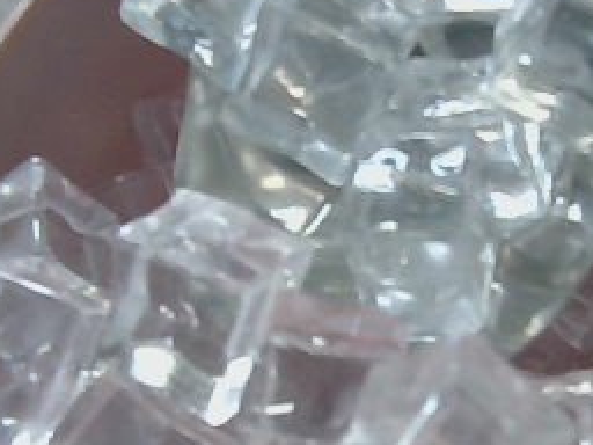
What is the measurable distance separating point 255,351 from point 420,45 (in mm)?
58

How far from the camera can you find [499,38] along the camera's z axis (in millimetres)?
168

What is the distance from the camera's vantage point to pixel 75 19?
23.0 cm

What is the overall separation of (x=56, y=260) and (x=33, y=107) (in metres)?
0.052

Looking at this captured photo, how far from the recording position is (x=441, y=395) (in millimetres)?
131

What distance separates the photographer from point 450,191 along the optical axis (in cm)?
15.6

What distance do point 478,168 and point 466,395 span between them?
0.131 feet

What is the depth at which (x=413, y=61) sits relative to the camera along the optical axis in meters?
0.178

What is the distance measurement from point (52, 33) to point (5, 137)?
26mm

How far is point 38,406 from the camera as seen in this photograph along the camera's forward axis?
0.168 m

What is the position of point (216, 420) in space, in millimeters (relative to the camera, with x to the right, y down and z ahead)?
(-12, 29, 157)

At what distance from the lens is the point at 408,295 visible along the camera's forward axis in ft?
0.484

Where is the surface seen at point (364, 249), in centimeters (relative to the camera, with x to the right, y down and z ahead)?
(1.0, 0.4, 15.9)

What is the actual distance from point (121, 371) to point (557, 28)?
83mm

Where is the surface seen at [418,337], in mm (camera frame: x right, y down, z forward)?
(16, 15, 139)

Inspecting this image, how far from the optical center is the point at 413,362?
13.4cm

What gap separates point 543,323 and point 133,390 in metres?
0.067

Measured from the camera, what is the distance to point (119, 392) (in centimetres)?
16.3
